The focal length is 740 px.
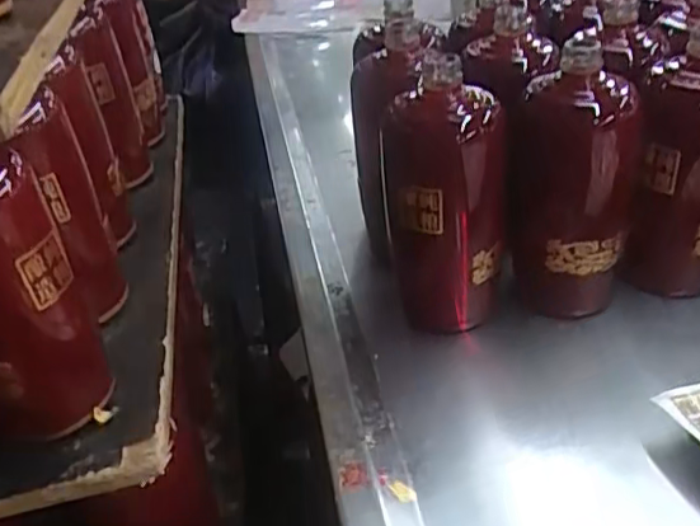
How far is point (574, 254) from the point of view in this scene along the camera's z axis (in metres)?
0.505

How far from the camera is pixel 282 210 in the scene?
0.698m

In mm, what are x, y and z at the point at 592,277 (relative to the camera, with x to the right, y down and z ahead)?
(181, 11, 540)

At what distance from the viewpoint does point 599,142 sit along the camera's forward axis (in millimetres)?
492

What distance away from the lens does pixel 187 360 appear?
0.685 meters

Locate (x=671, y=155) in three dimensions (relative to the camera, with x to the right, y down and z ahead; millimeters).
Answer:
(223, -75, 502)

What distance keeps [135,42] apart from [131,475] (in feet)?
1.695

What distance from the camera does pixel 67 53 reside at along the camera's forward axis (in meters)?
0.554

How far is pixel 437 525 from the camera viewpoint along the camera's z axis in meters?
0.406

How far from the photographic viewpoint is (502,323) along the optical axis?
1.770 ft

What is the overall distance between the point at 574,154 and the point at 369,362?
20.5 cm

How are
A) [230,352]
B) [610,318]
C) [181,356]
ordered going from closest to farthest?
[610,318] < [181,356] < [230,352]

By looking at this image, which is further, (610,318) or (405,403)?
(610,318)

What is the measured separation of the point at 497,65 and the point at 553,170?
112mm

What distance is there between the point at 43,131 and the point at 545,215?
349 millimetres

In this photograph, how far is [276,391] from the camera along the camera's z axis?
87.6 cm

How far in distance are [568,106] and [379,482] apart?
277 mm

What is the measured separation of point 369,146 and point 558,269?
20.7 centimetres

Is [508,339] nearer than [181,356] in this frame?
Yes

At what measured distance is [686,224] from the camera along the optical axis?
21.10 inches

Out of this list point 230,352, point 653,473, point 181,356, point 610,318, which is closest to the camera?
point 653,473

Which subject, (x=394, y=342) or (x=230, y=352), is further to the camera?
(x=230, y=352)

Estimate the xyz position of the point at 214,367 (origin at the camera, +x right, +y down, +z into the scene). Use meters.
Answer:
(-0.145, 0.112, 0.794)
